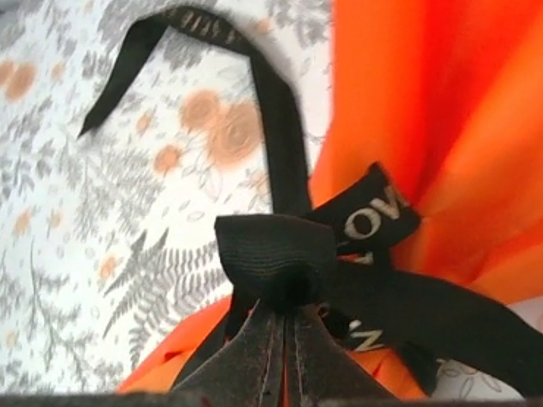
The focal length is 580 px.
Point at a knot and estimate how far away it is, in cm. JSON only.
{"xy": [276, 256], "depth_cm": 12.0}
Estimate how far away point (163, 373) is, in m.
0.201
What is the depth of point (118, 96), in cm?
43.6
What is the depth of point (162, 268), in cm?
35.2
